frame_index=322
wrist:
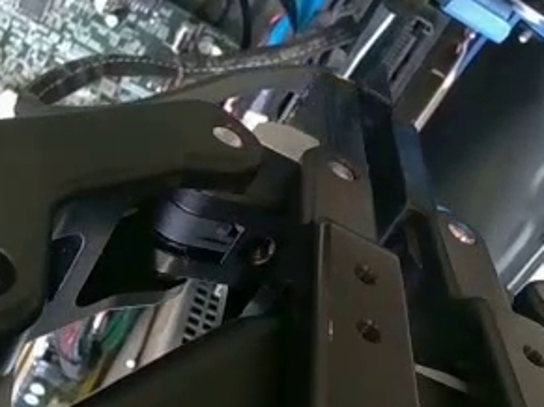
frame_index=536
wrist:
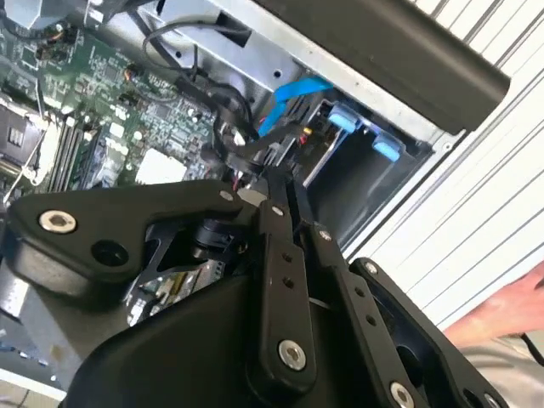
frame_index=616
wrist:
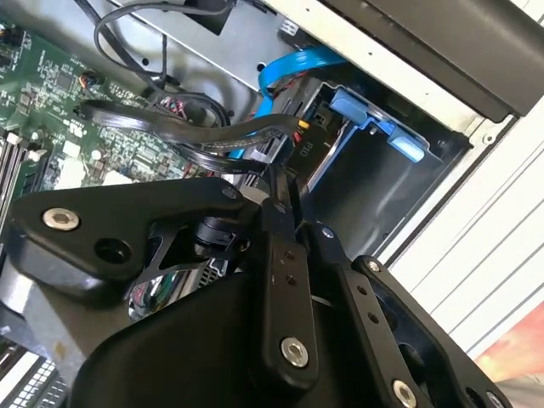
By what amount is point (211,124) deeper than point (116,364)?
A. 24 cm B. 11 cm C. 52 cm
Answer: A
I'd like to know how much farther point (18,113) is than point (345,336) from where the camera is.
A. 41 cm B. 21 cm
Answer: B
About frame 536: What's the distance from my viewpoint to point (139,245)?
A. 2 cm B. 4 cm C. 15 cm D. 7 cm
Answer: D
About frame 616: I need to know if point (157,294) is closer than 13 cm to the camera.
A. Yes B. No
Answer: B
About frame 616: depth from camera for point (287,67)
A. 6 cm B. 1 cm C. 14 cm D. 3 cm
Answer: C
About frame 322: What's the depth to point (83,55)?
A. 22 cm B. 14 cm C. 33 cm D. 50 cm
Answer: C
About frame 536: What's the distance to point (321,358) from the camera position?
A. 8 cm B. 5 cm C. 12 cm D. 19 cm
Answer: A
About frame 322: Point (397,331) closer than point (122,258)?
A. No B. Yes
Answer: B
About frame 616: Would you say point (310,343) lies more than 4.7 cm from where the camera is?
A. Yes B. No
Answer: A
